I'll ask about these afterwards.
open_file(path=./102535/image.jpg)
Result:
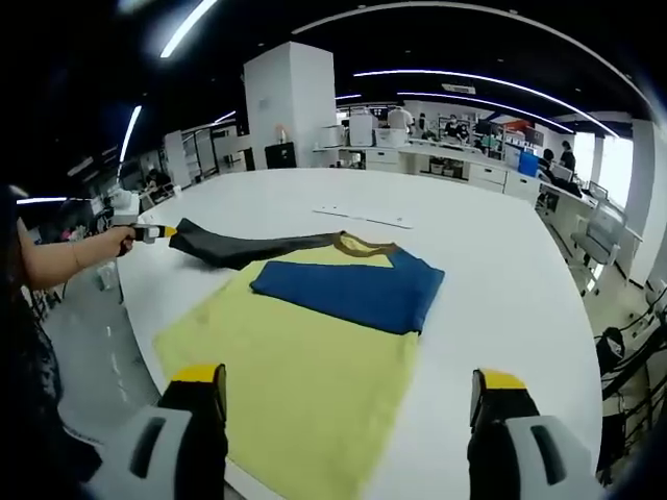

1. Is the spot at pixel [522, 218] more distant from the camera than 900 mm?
no
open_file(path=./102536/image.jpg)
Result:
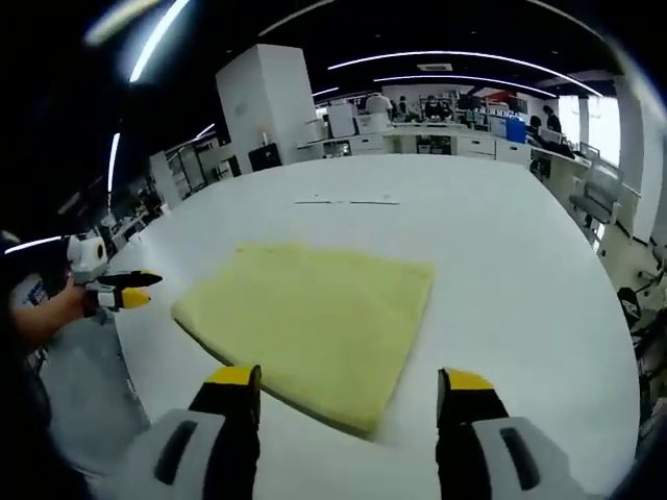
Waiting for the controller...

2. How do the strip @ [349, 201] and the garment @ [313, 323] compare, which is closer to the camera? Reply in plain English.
Between the strip @ [349, 201] and the garment @ [313, 323], the one more in the foreground is the garment.
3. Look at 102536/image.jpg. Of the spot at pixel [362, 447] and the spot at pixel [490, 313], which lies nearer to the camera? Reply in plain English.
For the spot at pixel [362, 447] versus the spot at pixel [490, 313], closer to the camera is the spot at pixel [362, 447].
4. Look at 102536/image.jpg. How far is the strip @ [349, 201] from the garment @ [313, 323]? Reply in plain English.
The strip @ [349, 201] and the garment @ [313, 323] sit about 351 mm from each other.
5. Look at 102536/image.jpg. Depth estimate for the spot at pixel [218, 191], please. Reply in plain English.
The camera is separated from the spot at pixel [218, 191] by 1164 mm.
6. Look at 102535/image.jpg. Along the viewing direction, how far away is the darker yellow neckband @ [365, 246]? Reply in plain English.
The picture puts the darker yellow neckband @ [365, 246] at a depth of 450 mm.
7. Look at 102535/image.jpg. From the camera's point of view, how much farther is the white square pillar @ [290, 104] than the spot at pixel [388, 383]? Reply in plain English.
The depth offset of the white square pillar @ [290, 104] relative to the spot at pixel [388, 383] is 1773 mm.
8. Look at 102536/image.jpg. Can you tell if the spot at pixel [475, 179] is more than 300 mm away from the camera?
yes
